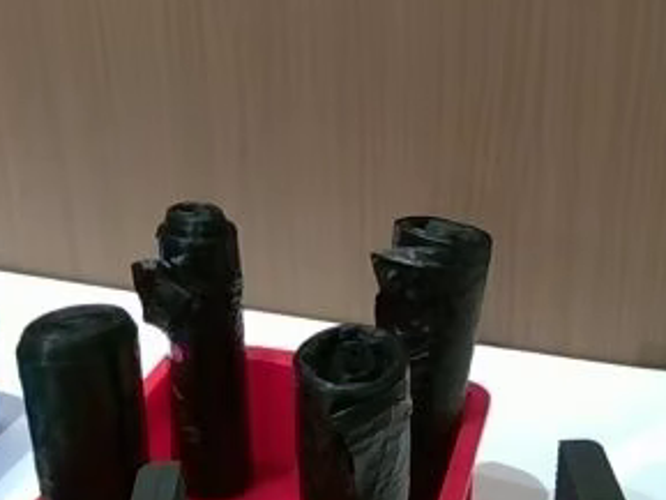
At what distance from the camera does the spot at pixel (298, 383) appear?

That's 318 millimeters.

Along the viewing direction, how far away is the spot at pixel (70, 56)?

It's about 661 millimeters away.

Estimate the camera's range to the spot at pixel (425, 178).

About 610 millimeters.

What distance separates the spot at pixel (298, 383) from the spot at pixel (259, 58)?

About 346 millimeters.

